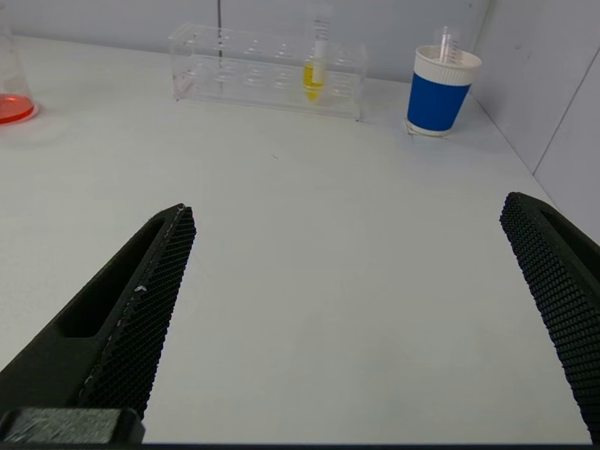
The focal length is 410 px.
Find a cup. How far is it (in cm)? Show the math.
Position in the image: (442, 79)
Edges: (431, 135), (447, 61)
Apparent size = √((447 − 431)² + (135 − 61)²) = 76 px
Real size ≈ 8.9 cm
Distance from the camera = focal length × real size ÷ apparent size = 410 × 8.9 ÷ 76 = 48.0 cm
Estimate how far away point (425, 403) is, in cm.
23.1
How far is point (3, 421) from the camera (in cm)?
6.0
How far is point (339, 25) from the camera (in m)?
0.628
